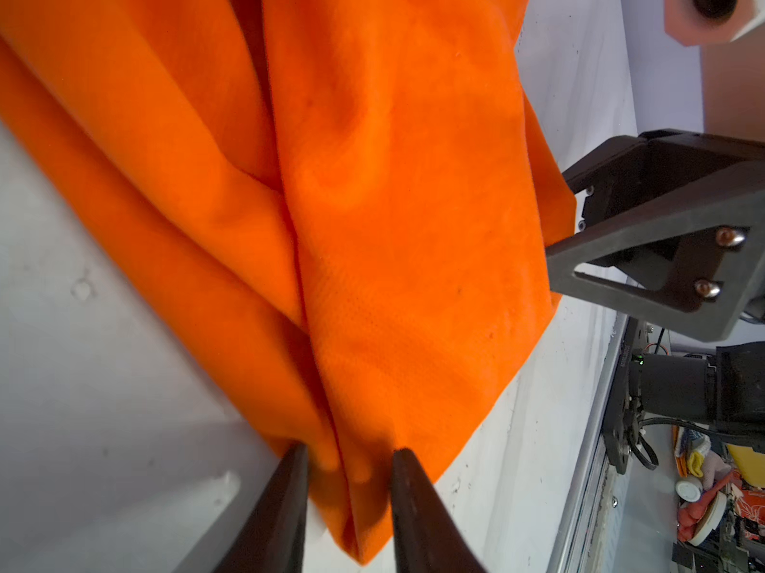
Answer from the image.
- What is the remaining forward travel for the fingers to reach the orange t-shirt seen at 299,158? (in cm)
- 1.6 centimeters
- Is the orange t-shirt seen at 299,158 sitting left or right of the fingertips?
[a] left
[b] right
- [a] left
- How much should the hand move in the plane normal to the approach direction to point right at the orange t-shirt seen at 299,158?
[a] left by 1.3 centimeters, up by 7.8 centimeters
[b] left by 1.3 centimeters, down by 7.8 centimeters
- [a] left by 1.3 centimeters, up by 7.8 centimeters
